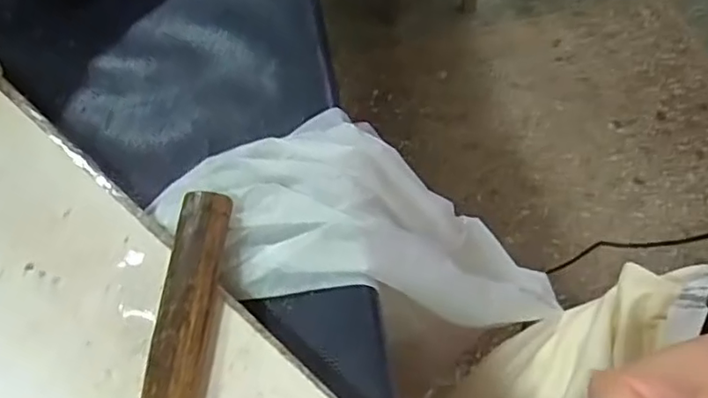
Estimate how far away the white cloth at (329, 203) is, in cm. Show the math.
Edge pixels: (147, 208), (561, 311)
Physical size ~ 27.7 cm
Size in pixels = sqrt((561 - 147)**2 + (311 - 208)**2) = 427 px
Focal length ~ 630 px
Depth = focal length * physical size / size in pixels = 630 * 27.7 / 427 = 40.9 cm
